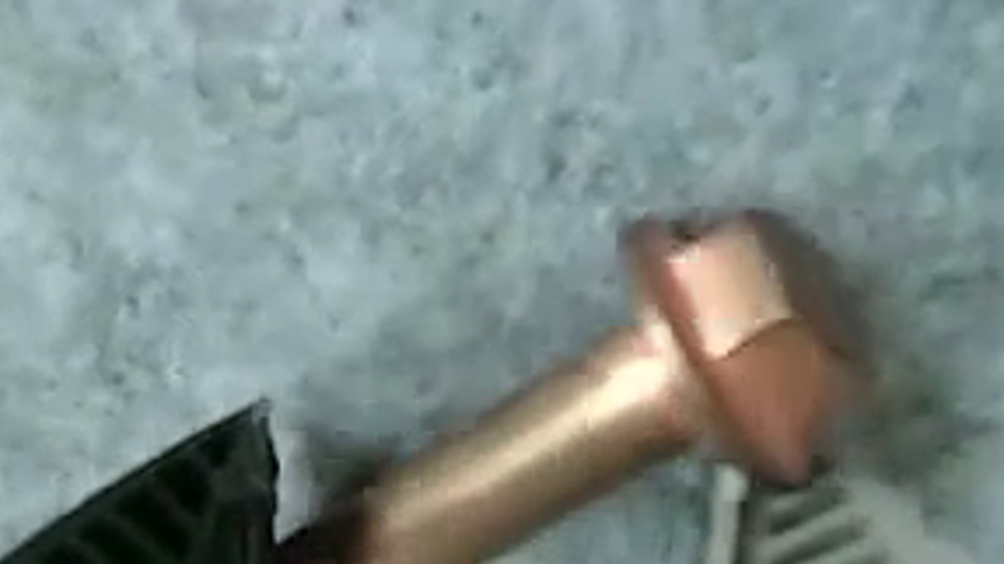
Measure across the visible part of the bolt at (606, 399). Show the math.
Actual size ≈ 4.5 cm
Opposite edges: (294, 530), (843, 301)
Apparent size = √((843 - 294)² + (530 - 301)²) = 595 px
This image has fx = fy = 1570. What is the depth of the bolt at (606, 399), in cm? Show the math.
Depth = focal length × actual size / apparent size = 1570 × 4.5 / 595 = 11.9 cm
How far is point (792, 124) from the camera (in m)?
0.111
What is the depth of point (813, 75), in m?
0.109
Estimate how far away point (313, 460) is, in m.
0.125
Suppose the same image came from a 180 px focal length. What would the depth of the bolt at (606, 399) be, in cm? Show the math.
Depth = focal length × actual size / apparent size = 180 × 4.5 / 595 = 1.4 cm
